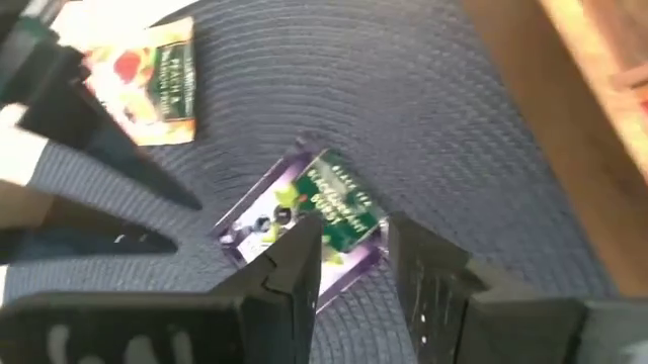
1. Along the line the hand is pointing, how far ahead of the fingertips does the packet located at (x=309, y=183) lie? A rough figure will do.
About 5 cm along the axis.
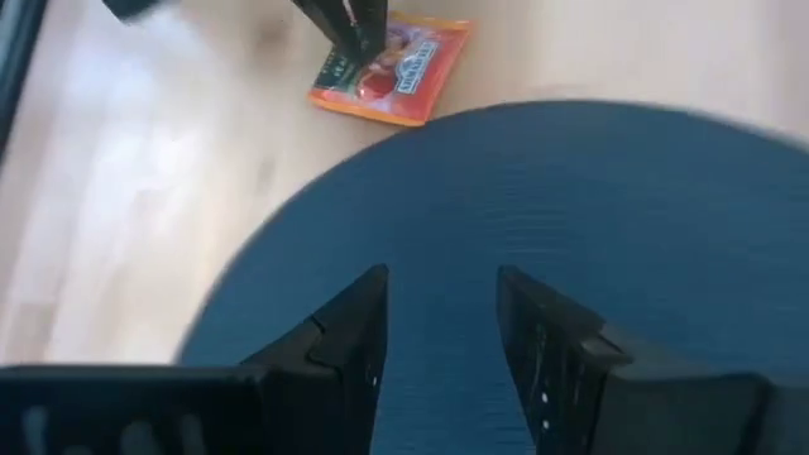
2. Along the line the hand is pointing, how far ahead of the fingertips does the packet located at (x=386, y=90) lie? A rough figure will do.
About 13 cm along the axis.
